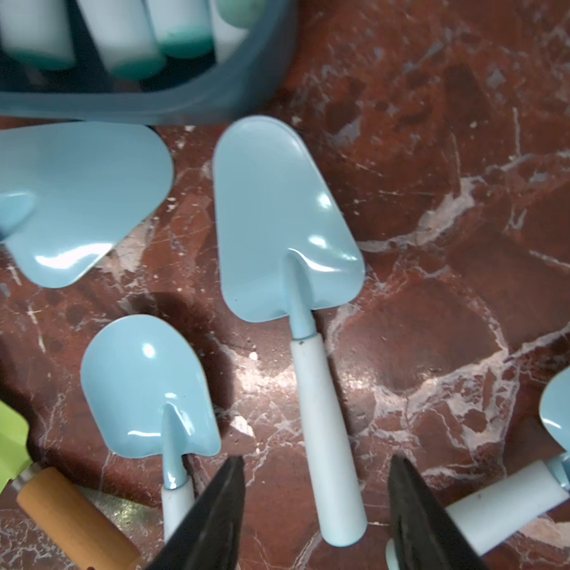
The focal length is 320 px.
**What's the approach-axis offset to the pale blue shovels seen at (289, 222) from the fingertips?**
9.3 cm

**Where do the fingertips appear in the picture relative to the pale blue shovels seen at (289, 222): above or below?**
below

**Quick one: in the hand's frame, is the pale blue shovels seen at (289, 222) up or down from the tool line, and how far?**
up: 4.3 cm

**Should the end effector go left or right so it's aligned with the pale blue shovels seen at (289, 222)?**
left

